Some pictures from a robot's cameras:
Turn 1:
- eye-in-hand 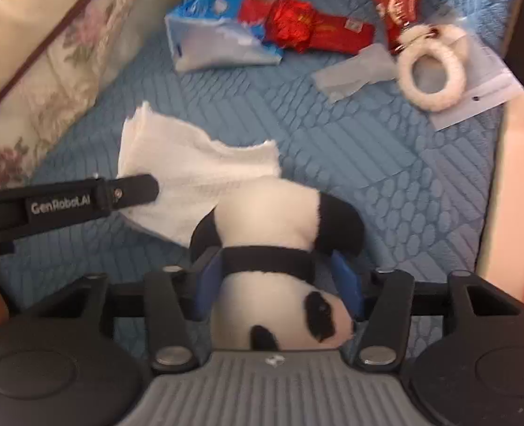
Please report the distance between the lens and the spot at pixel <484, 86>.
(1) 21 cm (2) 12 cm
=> 1
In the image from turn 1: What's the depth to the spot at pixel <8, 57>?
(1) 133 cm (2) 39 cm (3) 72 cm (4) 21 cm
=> 4
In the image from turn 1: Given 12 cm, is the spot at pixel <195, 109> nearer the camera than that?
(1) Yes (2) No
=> 2
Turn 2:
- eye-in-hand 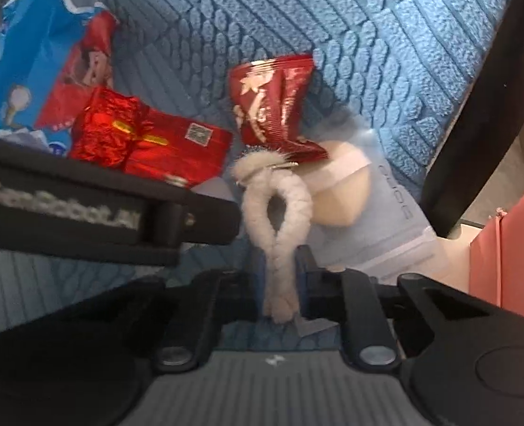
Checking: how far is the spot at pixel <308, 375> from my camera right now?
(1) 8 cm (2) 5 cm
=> 2
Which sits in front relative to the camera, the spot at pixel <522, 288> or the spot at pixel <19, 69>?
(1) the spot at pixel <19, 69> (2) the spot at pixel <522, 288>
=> 2
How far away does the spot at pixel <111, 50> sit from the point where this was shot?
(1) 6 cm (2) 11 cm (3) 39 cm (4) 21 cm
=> 4
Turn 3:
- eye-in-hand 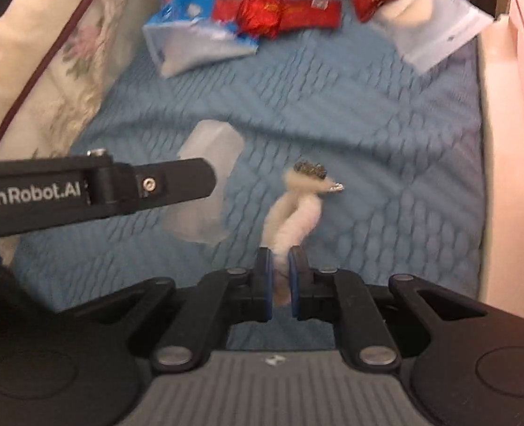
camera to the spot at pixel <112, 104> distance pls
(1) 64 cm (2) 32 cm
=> 2
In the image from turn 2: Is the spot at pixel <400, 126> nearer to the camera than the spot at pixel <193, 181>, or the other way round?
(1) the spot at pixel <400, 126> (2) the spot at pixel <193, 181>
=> 1
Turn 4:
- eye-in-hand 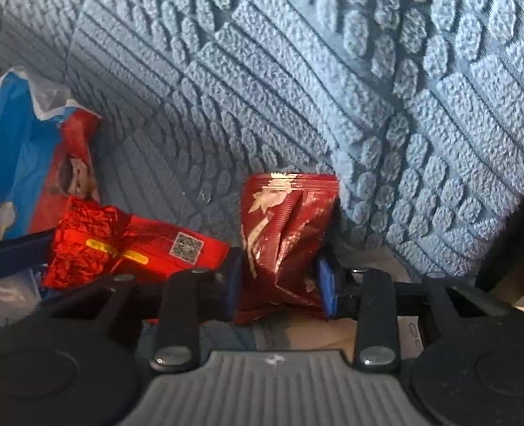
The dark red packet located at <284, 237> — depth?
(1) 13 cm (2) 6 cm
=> 1
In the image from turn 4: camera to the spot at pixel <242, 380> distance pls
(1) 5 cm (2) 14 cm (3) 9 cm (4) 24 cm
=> 1
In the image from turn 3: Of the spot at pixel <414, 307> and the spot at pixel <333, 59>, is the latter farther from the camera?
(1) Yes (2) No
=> 1
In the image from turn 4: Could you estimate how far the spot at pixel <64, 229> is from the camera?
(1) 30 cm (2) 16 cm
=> 2
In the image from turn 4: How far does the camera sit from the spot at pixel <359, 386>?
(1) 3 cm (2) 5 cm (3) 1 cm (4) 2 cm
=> 2
